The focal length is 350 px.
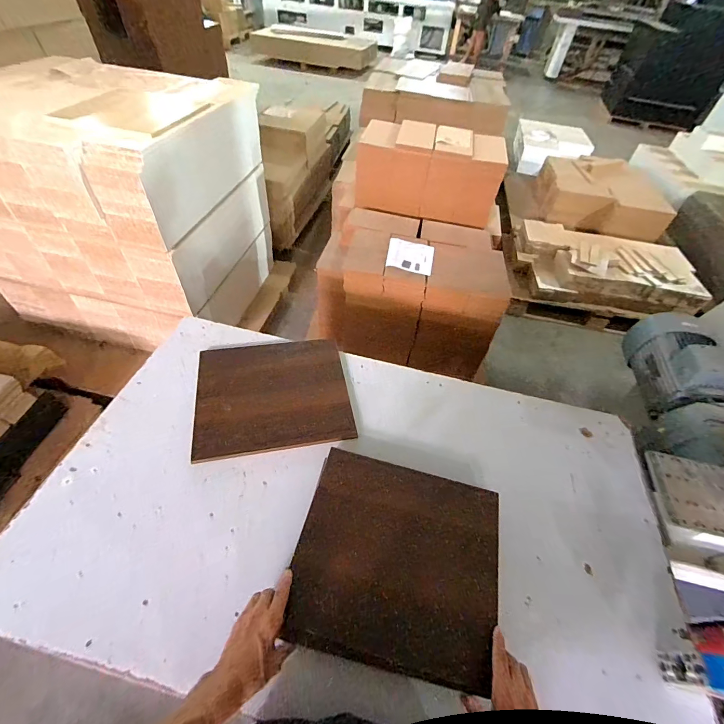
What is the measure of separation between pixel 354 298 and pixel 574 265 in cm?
181.8

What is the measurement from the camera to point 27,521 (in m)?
0.65

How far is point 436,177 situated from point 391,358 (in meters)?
0.96

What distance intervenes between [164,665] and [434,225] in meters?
1.74

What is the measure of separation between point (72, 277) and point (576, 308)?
118.14 inches

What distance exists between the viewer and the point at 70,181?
119.7cm

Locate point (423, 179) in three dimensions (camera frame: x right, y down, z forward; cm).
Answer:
(31.8, -94.4, 182.8)

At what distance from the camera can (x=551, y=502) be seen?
0.72 m

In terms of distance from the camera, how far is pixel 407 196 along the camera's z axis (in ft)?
6.23

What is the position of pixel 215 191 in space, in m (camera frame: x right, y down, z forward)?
(-0.660, -0.765, 1.589)

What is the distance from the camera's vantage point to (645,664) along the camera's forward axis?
581 millimetres

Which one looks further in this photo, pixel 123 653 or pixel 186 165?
pixel 186 165

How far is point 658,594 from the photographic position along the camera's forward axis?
0.65 metres

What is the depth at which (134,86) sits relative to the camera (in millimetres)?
1569

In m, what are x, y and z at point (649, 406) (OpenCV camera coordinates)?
(0.846, 0.132, 1.040)

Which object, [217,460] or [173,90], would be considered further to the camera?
[173,90]

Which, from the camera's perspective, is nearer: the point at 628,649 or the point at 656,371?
the point at 628,649

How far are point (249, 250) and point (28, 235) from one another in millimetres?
943

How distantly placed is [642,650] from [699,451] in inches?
19.46

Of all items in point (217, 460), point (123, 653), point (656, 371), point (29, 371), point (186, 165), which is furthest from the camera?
point (29, 371)

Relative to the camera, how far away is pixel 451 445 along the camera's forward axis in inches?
30.79

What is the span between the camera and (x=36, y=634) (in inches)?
21.74

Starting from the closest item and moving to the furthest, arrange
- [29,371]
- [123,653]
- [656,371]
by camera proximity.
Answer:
[123,653], [656,371], [29,371]
